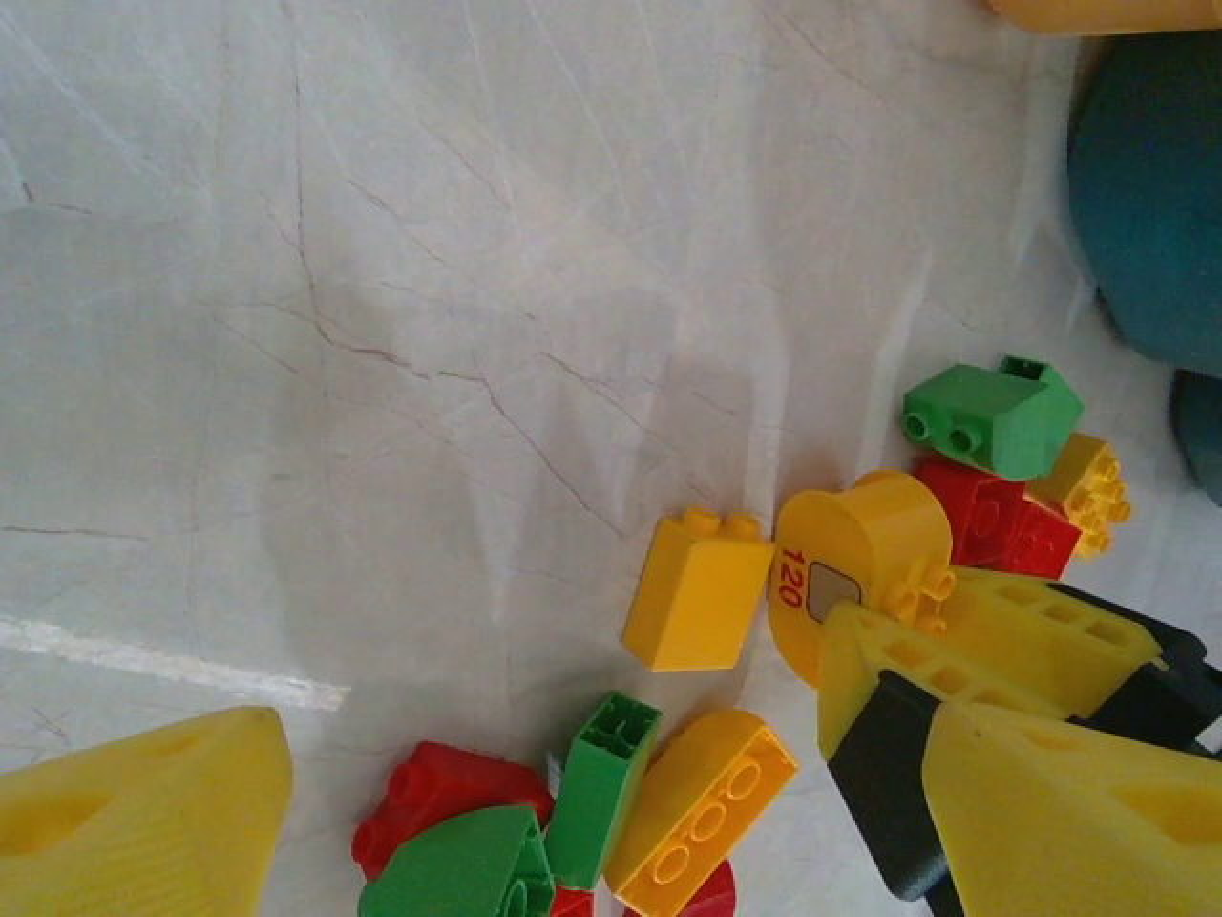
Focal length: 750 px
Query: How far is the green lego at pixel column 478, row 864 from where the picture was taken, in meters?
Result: About 0.162 m from the camera.
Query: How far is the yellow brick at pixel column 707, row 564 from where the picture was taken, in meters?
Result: About 0.195 m from the camera.
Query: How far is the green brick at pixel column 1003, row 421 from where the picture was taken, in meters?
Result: About 0.220 m from the camera.
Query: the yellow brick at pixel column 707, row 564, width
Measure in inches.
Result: I'd estimate 1.3 in.
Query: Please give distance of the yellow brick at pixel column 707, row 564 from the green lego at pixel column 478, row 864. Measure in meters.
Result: Roughly 0.088 m.
